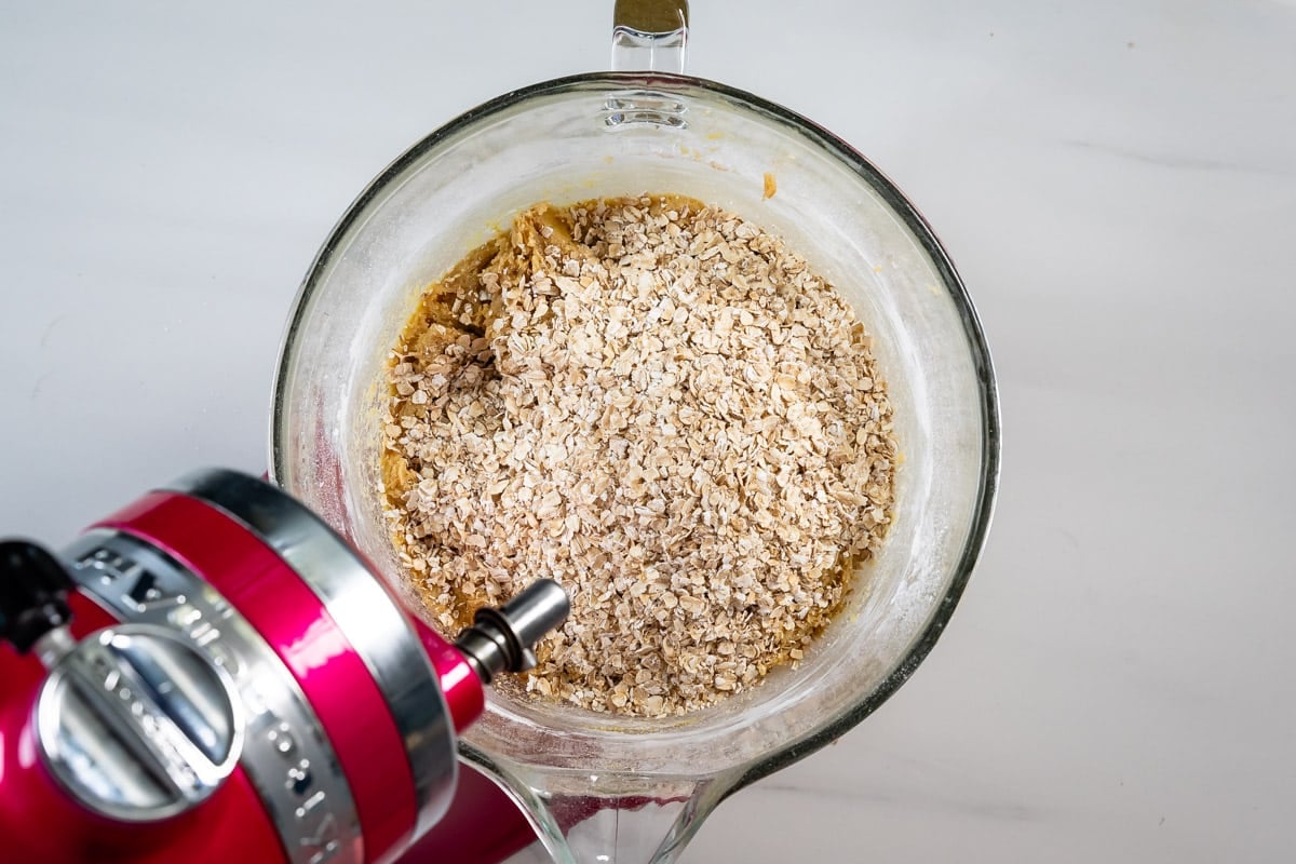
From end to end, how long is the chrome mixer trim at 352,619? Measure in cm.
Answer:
9.5
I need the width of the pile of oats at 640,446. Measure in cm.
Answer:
17.4
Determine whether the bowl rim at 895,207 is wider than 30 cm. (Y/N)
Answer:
N
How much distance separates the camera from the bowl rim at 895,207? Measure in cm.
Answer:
45.5
